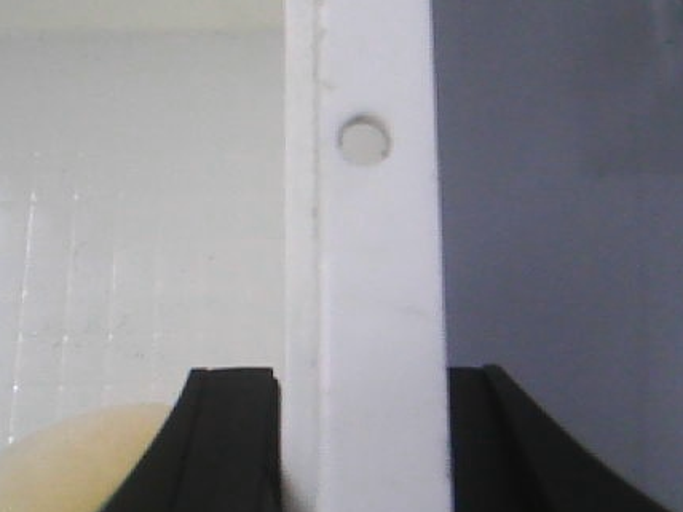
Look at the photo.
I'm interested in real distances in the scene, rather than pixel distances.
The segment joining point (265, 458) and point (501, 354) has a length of 1.106 meters.
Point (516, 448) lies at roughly 0.091 meters from the camera.
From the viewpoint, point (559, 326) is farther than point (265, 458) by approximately 1.058 meters.
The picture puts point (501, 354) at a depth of 1.164 meters.
